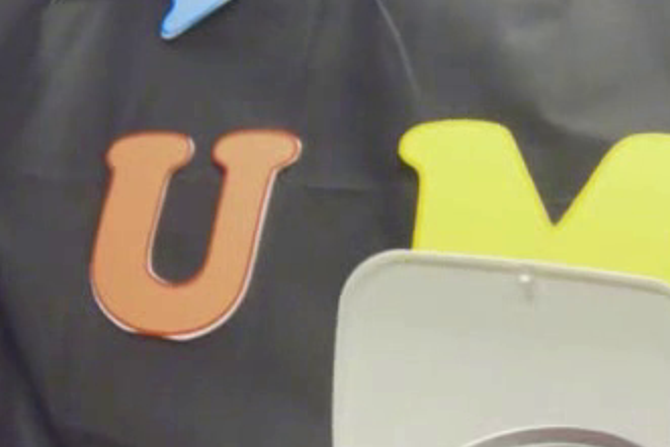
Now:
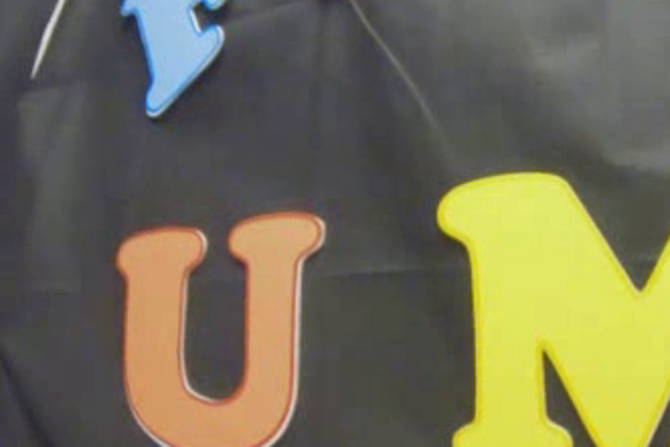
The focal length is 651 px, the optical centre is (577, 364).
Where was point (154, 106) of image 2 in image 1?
[169, 29]
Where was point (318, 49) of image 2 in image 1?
[325, 0]
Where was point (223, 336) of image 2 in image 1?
[192, 228]
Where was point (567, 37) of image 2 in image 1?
[535, 20]
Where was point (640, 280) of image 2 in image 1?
[556, 216]
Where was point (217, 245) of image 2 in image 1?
[203, 151]
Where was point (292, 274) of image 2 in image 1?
[265, 181]
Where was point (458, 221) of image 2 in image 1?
[415, 152]
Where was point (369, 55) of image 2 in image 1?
[368, 12]
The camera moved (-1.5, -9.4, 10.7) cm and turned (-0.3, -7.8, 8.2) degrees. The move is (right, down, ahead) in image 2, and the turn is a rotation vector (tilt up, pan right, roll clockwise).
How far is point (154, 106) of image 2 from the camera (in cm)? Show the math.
Match in image 1: (169, 29)
Lens distortion: too large to triangulate
Depth ≈ 64.8 cm
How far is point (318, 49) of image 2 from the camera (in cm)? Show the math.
Match in image 1: (325, 0)
Lens distortion: too large to triangulate
Depth ≈ 60.1 cm
